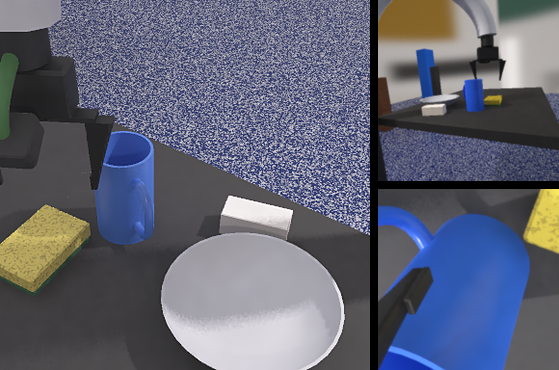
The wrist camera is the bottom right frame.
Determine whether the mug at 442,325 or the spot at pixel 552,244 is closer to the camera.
The mug at 442,325.

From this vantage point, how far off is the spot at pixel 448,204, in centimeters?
20.7 cm.

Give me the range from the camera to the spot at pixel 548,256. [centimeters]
20.5 cm.

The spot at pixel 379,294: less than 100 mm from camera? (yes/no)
No.

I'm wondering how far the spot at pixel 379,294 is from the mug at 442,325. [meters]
0.154 m.

